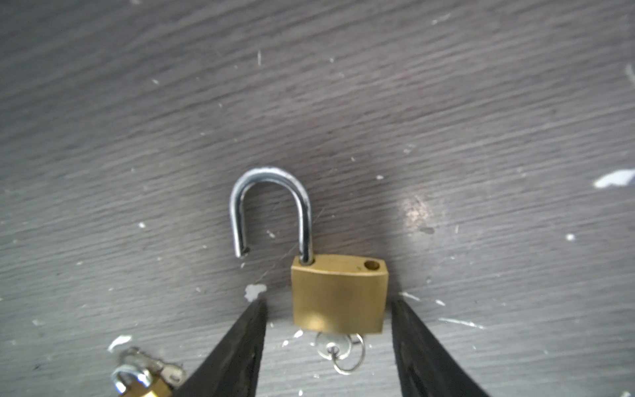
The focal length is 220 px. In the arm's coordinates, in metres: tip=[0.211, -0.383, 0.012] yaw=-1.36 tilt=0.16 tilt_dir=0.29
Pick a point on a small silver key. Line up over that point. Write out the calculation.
Small silver key: pixel (333, 345)
Where the gripper would land: (324, 318)
Gap right in the image ≈ 0.005 m
Gap up in the image ≈ -0.016 m
Image right, in the arm's axes = (cos(yaw), sin(yaw)) = (cos(-1.36), sin(-1.36)) = (0.209, -0.978)
Image up, in the arm's axes = (-sin(yaw), cos(yaw)) = (0.978, 0.209)
Move = gap right · image right + gap up · image up = 0.005 · (0.209, -0.978) + (-0.016) · (0.978, 0.209) = (-0.015, -0.008) m
New position = tip + move = (0.211, -0.383) + (-0.015, -0.008) = (0.196, -0.391) m
Length of the move = √((-0.015)² + (-0.008)²) = 0.017 m
Lined up to begin with (within 0.02 m)? 0.017 < 0.02, so yes
